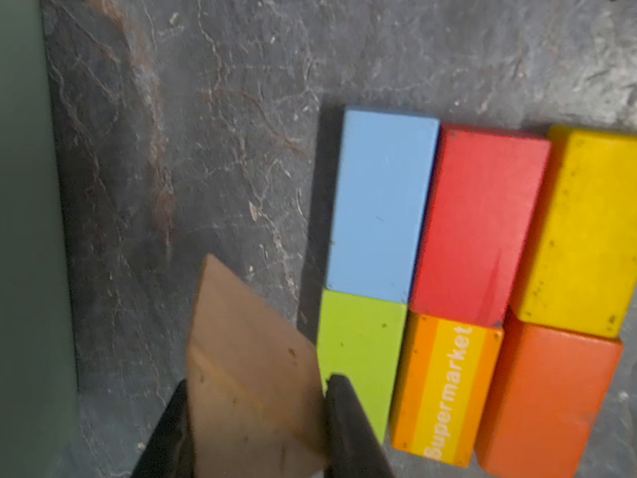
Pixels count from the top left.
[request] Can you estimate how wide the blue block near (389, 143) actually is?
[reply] Roughly 29 millimeters
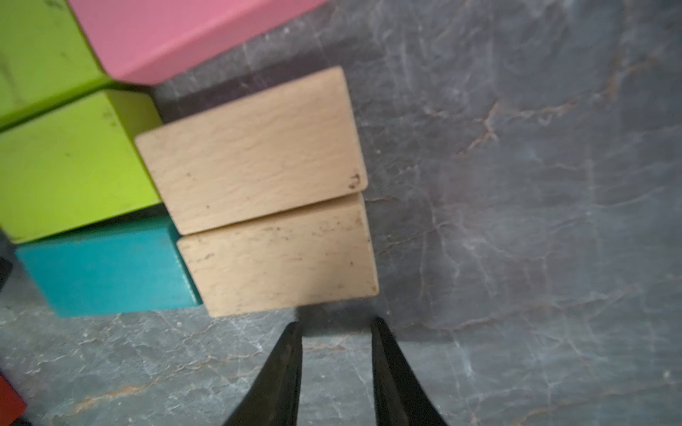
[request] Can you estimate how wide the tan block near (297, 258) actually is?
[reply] Roughly 30 millimeters
